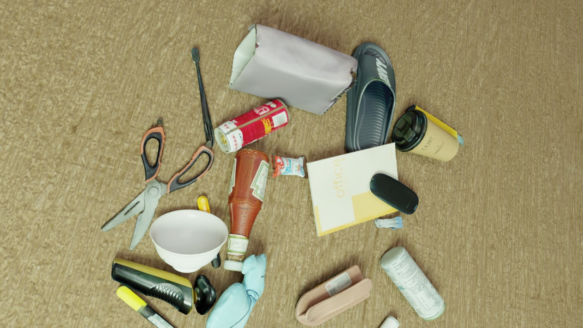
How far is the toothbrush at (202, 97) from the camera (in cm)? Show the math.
Opposite edges: (195, 47), (211, 148)
Physical size across the view ≈ 18.3 cm
Apparent size = √((211 − 195)² + (148 − 47)²) = 102 px
Focal length ≈ 420 px
Distance from the camera = focal length × physical size / apparent size = 420 × 18.3 / 102 = 75.4 cm
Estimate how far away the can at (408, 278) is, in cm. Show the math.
Opposite edges: (387, 251), (438, 317)
Physical size across the view ≈ 16.4 cm
Apparent size = √((438 − 387)² + (317 − 251)²) = 83 px
Distance from the camera = focal length × physical size / apparent size = 420 × 16.4 / 83 = 83.0 cm
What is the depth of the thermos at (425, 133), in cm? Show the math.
Opposite edges: (396, 121), (454, 156)
Physical size across the view ≈ 14.5 cm
Apparent size = √((454 − 396)² + (156 − 121)²) = 68 px
Distance from the camera = focal length × physical size / apparent size = 420 × 14.5 / 68 = 89.6 cm
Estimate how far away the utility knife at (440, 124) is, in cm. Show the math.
Opposite edges: (409, 106), (464, 141)
Physical size across the view ≈ 14.7 cm
Apparent size = √((464 − 409)² + (141 − 106)²) = 65 px
Distance from the camera = focal length × physical size / apparent size = 420 × 14.7 / 65 = 95.0 cm
